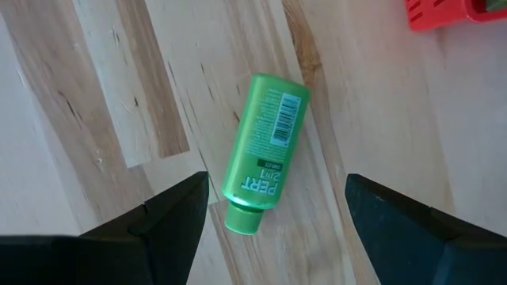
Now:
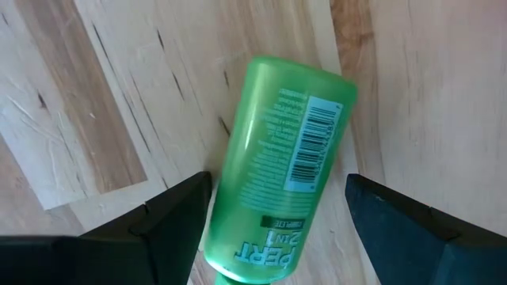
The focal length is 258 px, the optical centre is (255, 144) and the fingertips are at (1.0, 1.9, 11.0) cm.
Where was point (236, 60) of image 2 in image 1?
[243, 79]
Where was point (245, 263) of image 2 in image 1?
[247, 190]
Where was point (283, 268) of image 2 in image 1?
[270, 197]
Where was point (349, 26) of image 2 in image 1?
[307, 61]
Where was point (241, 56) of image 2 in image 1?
[246, 77]
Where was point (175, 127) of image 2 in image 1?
[208, 118]
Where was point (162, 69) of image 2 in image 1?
[203, 84]
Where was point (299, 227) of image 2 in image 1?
[279, 169]
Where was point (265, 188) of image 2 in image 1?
[259, 142]
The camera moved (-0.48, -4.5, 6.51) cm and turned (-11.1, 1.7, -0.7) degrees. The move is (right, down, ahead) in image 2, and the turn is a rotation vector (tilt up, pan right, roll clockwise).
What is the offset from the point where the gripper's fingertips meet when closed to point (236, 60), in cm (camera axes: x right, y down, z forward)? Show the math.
Same point in image 1: (243, 79)
Lens distortion: small
With the camera's turn undone = (243, 79) rotated by (11.1, -1.7, 0.7) degrees = (235, 22)
Disparity in y = 22 - 60 = -38 px
Pixels from centre = 22 - 144 = -122 px
Depth = (focal length × move down - pixels from centre × move ahead) / disparity = (258 × (-4.5) - (-122) × 6.51) / (-38) = (-1161 - (-794.22)) / (-38) = -366.78 / (-38) = 9.7 cm
Right of the camera = (x - centre x) × depth / focal length = (236 - 255) × 9.7 / 258 = -0.7 cm
Down from the camera = (y - centre y) × depth / focal length = (60 - 144) × 9.7 / 258 = -3.2 cm
From the fingertips = (right, down, depth) - fingertips = (-0.7, -3.2, 9.7) - (1.0, 1.9, 11.0) = (-1.7, -5.1, -1.3) cm
Between the fingers? no
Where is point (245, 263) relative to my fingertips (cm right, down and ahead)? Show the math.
Same point in image 1: (247, 190)
Lens distortion: small
With the camera's turn undone = (247, 190) rotated by (11.1, -1.7, 0.7) degrees = (239, 139)
Disparity in y = 139 - 263 = -124 px
Pixels from centre = 139 - 144 = -5 px
Depth = (focal length × move down - pixels from centre × move ahead) / disparity = (258 × (-4.5) - (-5) × 6.51) / (-124) = (-1161 - (-32.55)) / (-124) = -1128.45 / (-124) = 9.1 cm
Right of the camera = (x - centre x) × depth / focal length = (245 - 255) × 9.1 / 258 = -0.4 cm
Down from the camera = (y - centre y) × depth / focal length = (263 - 144) × 9.1 / 258 = 4.2 cm
From the fingertips = (right, down, depth) - fingertips = (-0.4, 4.2, 9.1) - (1.0, 1.9, 11.0) = (-1.4, 2.3, -1.9) cm
Between the fingers? maybe
